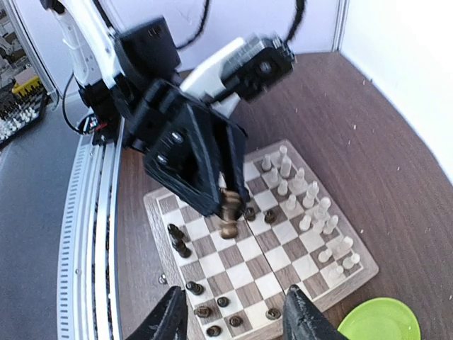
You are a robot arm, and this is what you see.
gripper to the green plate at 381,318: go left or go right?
For the green plate, it's right.
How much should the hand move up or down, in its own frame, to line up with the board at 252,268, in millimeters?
The up/down offset of the board at 252,268 from the tool axis, in the end effector's frame, is 167 mm down.
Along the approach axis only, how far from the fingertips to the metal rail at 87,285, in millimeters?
Around 155 mm forward.
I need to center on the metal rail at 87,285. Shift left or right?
Left, judging by the image.
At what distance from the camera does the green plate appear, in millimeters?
258 mm or so.
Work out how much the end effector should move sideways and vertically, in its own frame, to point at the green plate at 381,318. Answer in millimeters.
Move the gripper 221 mm right and 220 mm down.
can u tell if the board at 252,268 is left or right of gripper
Hmm, right.
